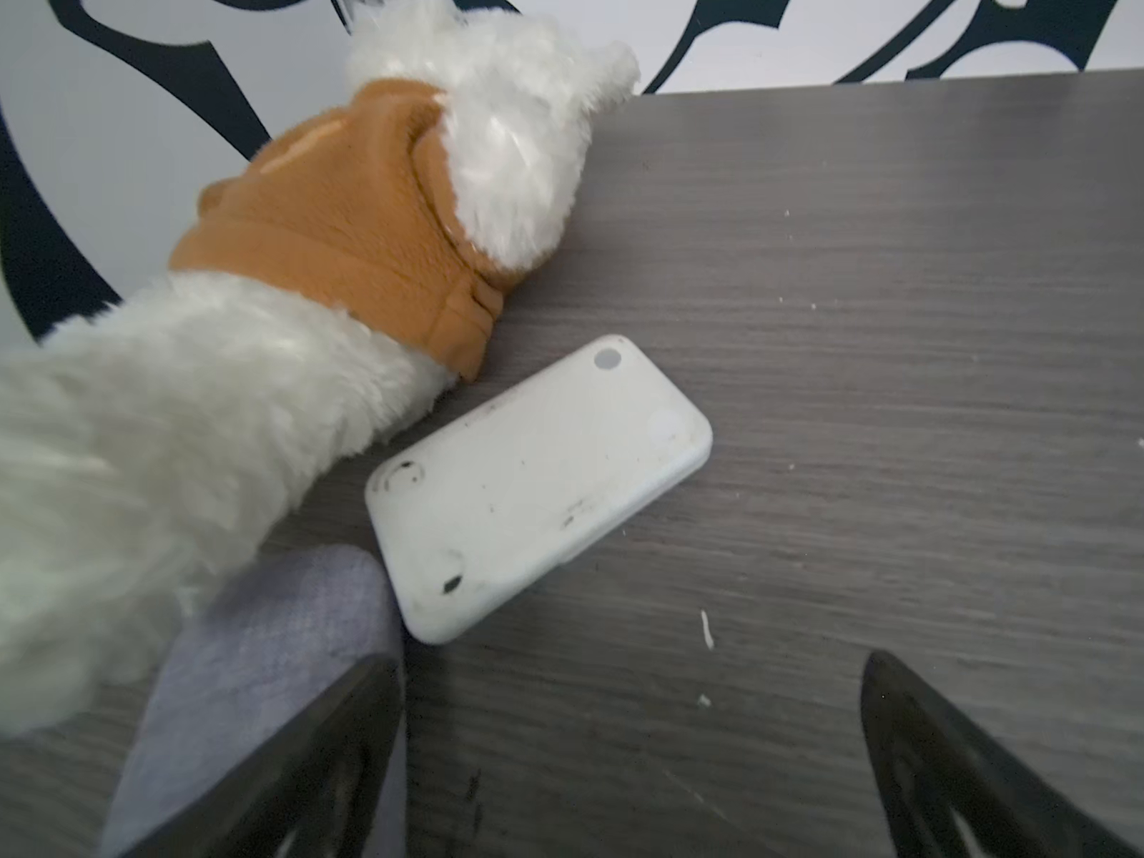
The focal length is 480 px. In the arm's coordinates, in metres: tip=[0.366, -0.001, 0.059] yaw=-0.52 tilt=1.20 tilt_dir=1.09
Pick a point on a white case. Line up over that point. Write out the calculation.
White case: at (497, 498)
Where the gripper would land: (638, 734)
Offset right in the picture: about -0.041 m
Offset up in the picture: about 0.057 m
Picture right, in the arm's axes = (cos(yaw), sin(yaw)) = (cos(-0.52), sin(-0.52)) = (0.868, -0.497)
Picture up, in the arm's axes = (-sin(yaw), cos(yaw)) = (0.497, 0.868)
Move = offset right * picture right + offset up * picture up = -0.041 * (0.868, -0.497) + 0.057 * (0.497, 0.868) = (-0.007, 0.070) m
Target = tip + move = (0.366, -0.001) + (-0.007, 0.070) = (0.359, 0.069) m
Length of the move = sqrt((-0.007)^2 + 0.070^2) = 0.070 m
Lined up before the move (within 0.02 m)? 0.070 >= 0.02, so no
